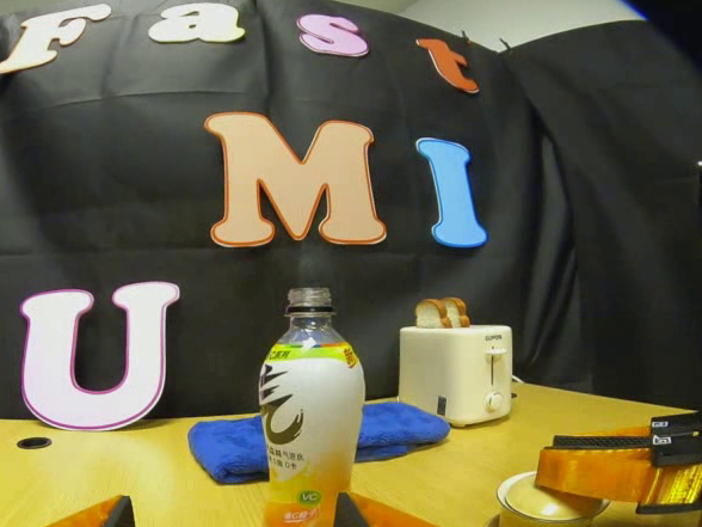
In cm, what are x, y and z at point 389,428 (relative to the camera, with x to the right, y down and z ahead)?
(6.4, 24.4, 47.1)

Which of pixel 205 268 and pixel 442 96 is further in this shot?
pixel 442 96

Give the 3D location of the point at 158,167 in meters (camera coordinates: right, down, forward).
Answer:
(-0.363, -0.233, 0.674)

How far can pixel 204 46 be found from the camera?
2.513ft

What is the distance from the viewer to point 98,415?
0.471 m

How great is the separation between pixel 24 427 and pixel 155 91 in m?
0.822

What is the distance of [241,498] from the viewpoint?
29.9 centimetres

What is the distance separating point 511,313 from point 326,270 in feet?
1.761

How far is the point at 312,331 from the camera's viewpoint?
21.4 centimetres

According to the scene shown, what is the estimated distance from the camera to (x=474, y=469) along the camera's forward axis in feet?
1.287

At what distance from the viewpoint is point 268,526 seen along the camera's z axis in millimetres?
187

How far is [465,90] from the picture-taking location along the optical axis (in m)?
1.069

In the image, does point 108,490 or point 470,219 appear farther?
point 470,219

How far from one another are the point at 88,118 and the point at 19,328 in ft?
1.725

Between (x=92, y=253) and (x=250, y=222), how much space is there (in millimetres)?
315

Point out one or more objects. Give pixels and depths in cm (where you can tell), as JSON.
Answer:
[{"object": "bottle", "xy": [309, 435], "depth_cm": 18.9}, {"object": "teacup", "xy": [542, 509]}]

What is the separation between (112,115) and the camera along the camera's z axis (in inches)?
25.65
